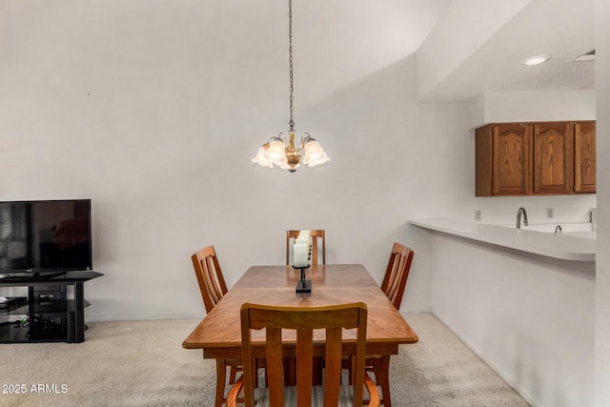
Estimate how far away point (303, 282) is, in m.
2.099
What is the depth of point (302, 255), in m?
2.021
